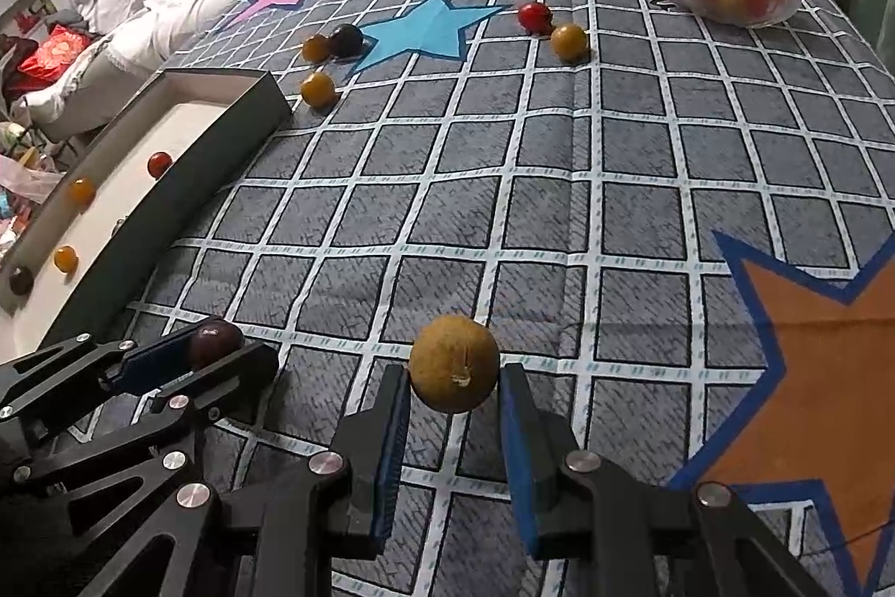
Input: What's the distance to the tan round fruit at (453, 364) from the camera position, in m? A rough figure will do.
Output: 0.11 m
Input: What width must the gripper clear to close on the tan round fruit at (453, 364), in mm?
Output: 25 mm
